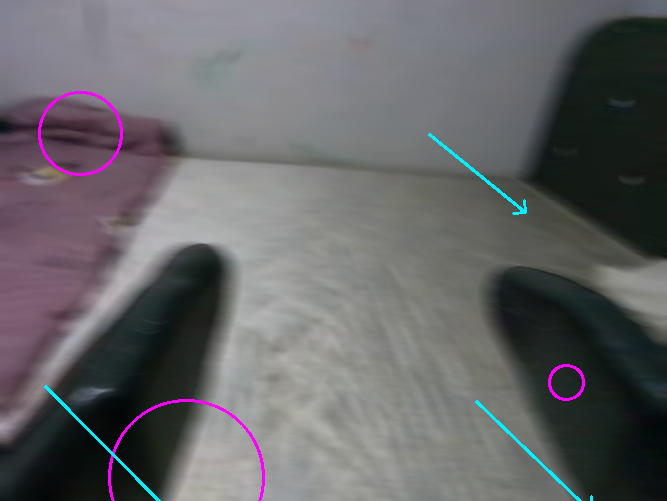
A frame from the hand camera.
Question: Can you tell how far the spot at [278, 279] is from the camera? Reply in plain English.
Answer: Its depth is about 81.4 centimeters.

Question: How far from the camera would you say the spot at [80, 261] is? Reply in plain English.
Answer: The camera is 75.0 centimeters from the spot at [80, 261].

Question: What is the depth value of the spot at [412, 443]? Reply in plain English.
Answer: Maybe 53.3 centimeters.

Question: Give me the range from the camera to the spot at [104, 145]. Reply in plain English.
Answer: Its depth is about 117.8 centimeters.

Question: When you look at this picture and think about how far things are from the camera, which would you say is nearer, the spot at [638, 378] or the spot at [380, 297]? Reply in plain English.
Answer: The spot at [638, 378] sits closer.

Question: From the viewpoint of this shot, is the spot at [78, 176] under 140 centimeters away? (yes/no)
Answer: yes

